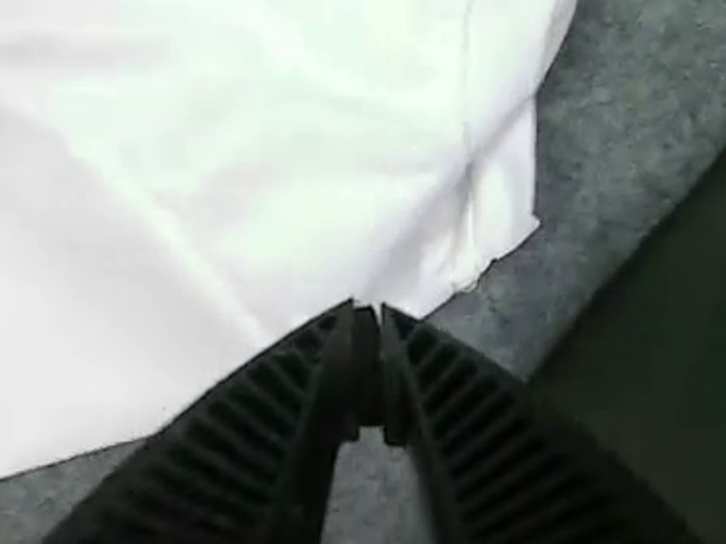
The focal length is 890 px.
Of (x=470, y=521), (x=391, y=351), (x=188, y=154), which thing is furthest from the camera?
(x=188, y=154)

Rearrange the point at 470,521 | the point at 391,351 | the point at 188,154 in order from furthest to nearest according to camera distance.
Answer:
the point at 188,154 → the point at 391,351 → the point at 470,521

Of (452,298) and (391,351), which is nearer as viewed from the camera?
(391,351)

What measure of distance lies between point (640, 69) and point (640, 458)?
0.333ft

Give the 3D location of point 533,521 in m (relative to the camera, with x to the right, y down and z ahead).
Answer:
(0.017, 0.025, 0.090)

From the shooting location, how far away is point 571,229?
0.23 m

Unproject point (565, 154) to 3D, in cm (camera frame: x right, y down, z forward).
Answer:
(5.0, -2.9, 21.7)

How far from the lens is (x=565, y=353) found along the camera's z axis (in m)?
0.23

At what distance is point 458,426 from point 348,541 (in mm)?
164

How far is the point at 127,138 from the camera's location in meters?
0.21

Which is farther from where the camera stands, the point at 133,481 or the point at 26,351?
the point at 26,351

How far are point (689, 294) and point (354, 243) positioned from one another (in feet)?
0.28

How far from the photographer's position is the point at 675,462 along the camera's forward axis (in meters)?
0.24

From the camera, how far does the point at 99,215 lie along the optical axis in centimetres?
21.2

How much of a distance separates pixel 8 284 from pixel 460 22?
0.12 metres

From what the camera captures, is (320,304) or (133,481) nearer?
(133,481)

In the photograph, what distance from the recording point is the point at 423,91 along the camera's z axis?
8.17 inches

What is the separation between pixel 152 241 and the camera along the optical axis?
0.22 meters

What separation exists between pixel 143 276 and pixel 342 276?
1.86 inches

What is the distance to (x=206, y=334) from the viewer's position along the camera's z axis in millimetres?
227

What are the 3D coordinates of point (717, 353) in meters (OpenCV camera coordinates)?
(0.091, 0.021, 0.226)

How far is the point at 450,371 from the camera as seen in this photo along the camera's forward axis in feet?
0.37
